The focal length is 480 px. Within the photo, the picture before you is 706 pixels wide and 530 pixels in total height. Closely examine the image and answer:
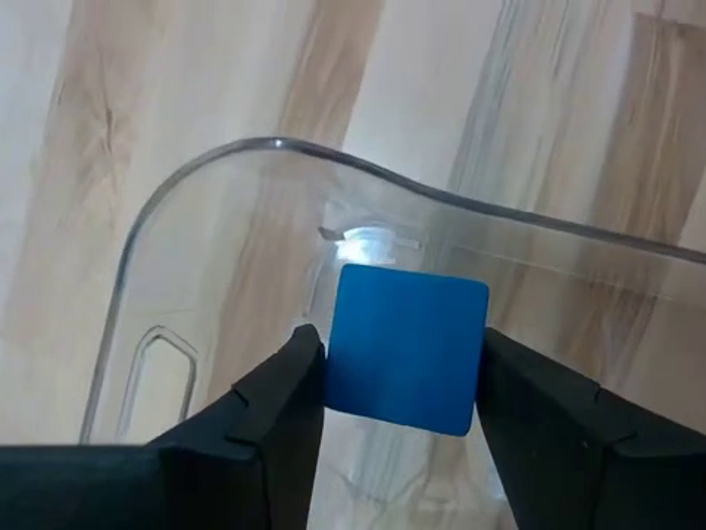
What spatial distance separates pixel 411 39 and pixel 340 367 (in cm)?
14.8

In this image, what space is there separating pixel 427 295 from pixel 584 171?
12.1 centimetres

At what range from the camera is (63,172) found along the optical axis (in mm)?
217

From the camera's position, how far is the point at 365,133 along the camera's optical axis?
0.641 feet

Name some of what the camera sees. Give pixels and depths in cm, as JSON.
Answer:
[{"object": "blue cube", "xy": [406, 351], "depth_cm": 9.6}]

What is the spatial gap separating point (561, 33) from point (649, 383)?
139 millimetres

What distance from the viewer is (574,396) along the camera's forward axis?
0.071 metres

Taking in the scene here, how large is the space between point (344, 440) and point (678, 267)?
5.85 inches

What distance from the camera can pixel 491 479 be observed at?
0.192m

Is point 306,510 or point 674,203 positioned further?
point 674,203

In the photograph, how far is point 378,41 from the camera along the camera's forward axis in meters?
0.193

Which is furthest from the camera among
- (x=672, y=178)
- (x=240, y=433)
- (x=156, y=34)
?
(x=156, y=34)

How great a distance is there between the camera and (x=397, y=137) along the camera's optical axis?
19.3 cm

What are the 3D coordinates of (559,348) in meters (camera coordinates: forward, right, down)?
(0.187, 0.081, 0.033)

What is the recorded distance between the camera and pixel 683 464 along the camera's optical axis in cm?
4.6

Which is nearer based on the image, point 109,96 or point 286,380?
point 286,380

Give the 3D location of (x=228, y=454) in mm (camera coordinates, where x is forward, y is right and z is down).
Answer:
(53, -14, 21)

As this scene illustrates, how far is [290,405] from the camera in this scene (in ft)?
0.232
